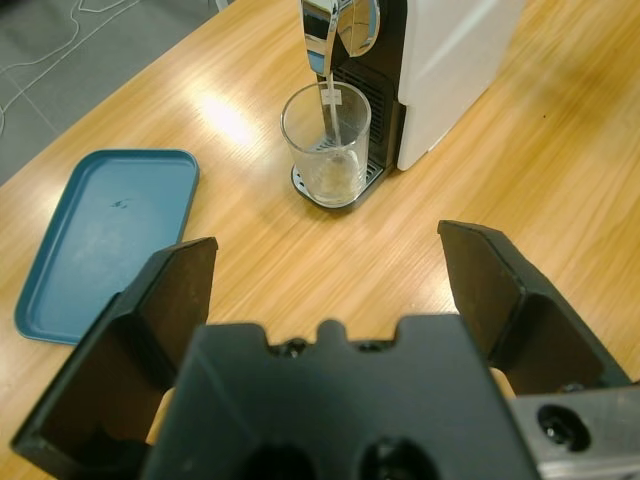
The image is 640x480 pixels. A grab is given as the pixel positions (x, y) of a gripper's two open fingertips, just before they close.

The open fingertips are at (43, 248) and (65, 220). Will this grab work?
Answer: No

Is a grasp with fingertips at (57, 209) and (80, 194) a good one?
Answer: No

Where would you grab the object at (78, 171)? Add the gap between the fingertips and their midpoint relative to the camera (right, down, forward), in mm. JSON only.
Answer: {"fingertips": [[47, 211], [80, 218]], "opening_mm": 54, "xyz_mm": [-324, -55, 361]}

